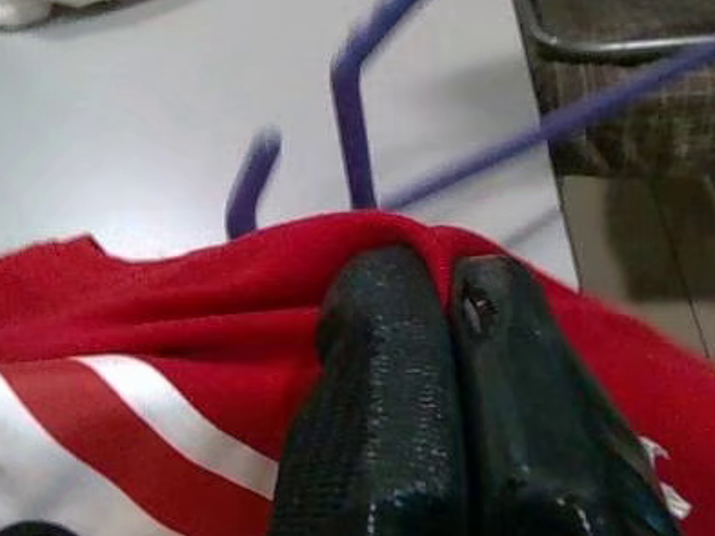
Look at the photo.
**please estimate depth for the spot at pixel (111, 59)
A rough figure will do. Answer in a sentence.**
It's 0.39 meters away.

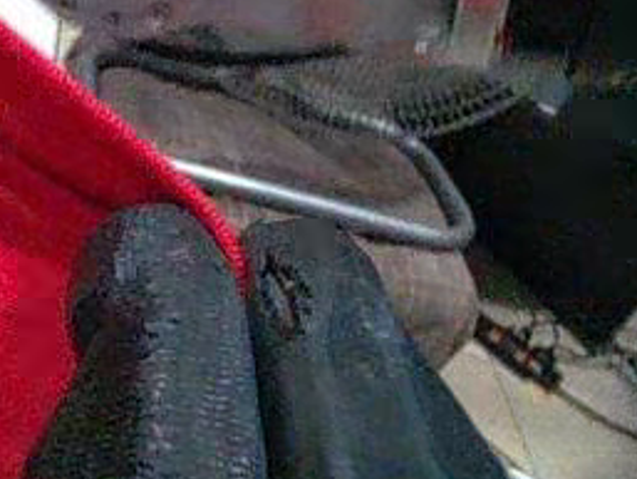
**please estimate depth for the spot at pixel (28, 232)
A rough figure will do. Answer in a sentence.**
It's 0.12 meters away.

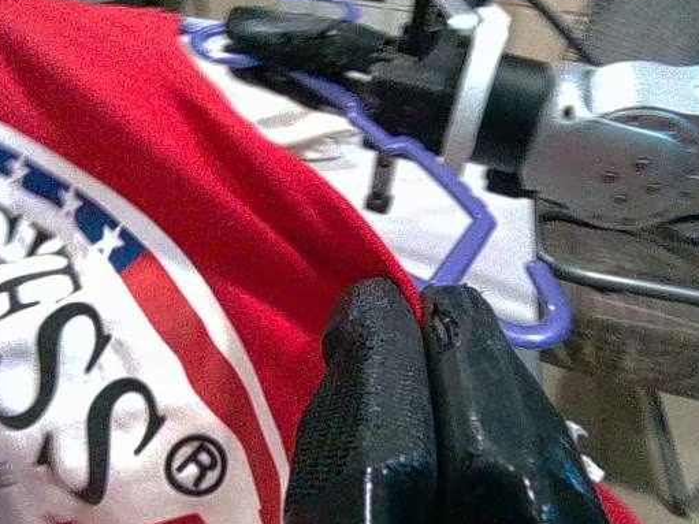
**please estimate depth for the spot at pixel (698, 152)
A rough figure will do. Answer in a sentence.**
It's 0.21 meters away.

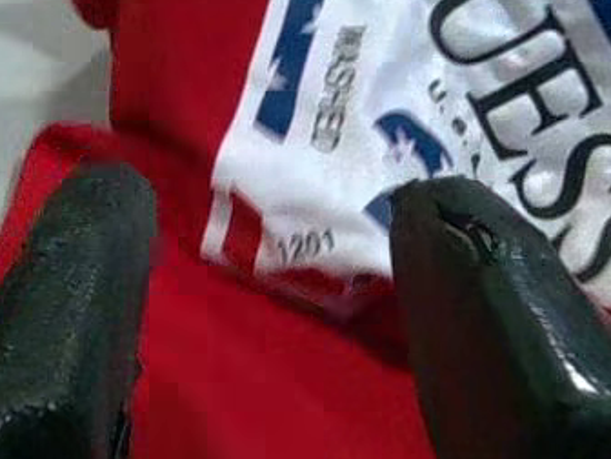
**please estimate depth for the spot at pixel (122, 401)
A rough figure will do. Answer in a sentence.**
It's 0.07 meters away.

